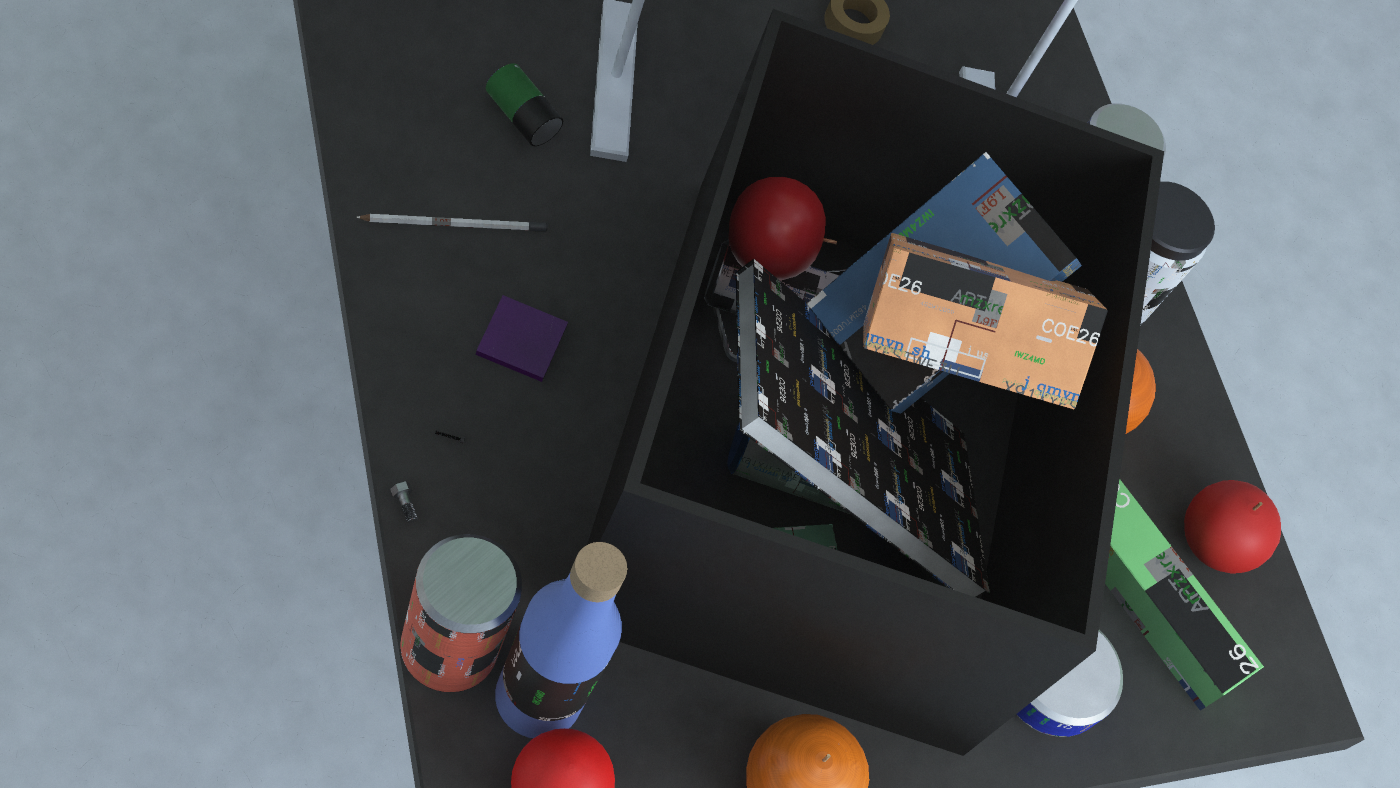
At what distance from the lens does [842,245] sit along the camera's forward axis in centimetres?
140.6

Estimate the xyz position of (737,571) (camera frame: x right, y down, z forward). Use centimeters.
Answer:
(2.3, 11.0, 106.3)

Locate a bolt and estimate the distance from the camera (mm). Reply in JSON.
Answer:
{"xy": [405, 500], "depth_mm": 1203}

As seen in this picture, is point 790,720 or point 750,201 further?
point 750,201

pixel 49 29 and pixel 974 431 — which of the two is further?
pixel 49 29

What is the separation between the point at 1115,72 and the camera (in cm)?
253.3

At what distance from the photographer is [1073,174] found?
50.06 inches

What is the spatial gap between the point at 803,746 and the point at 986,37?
2.398ft

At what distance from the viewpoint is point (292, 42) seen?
7.263 feet

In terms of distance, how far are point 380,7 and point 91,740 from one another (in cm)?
82.9

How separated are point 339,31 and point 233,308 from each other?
700mm

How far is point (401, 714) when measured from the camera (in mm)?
1836

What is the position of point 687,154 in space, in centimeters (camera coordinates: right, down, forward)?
(-1.0, -19.7, 141.6)

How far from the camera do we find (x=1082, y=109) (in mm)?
1544

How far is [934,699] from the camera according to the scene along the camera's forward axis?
1.152 m

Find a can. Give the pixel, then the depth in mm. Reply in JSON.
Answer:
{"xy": [460, 612], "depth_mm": 1056}

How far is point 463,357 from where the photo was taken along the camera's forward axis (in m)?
1.279

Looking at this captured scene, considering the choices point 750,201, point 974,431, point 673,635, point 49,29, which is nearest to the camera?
point 673,635

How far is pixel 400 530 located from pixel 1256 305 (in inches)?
61.05
